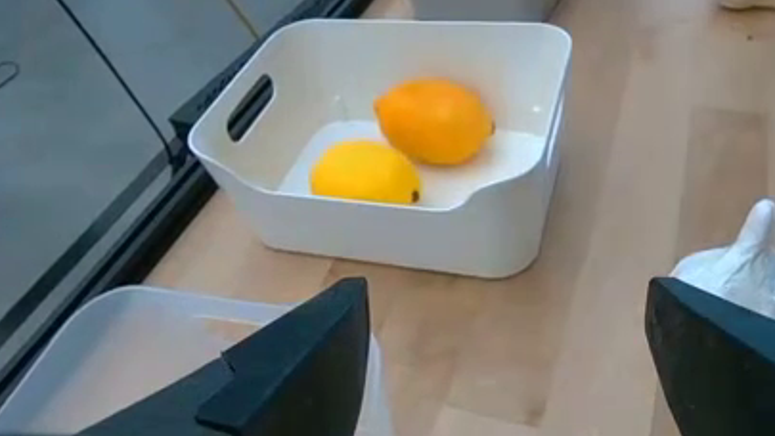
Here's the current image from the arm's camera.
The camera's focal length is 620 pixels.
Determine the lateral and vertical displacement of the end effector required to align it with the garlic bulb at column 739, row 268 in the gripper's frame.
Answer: right: 114 millimeters and down: 62 millimeters
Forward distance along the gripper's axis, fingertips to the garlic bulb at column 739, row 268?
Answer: 149 millimeters
